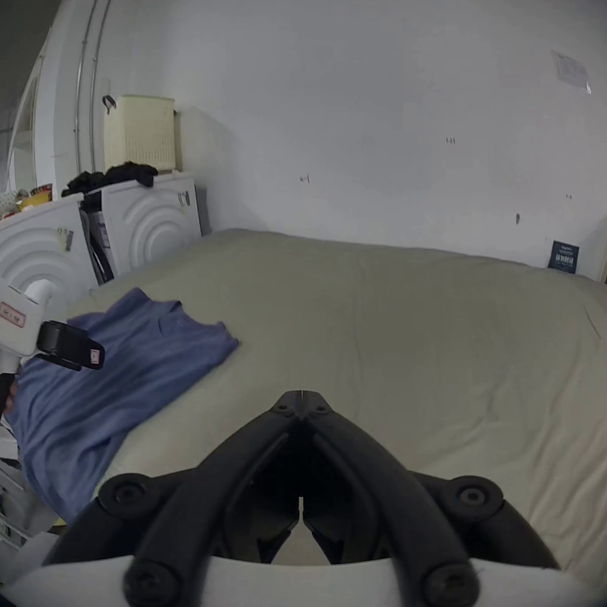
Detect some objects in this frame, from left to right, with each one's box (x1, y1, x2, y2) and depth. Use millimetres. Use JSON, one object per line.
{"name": "white washing machine", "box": [100, 172, 201, 277], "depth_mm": 920}
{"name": "beige plastic basket", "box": [104, 95, 176, 171], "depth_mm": 934}

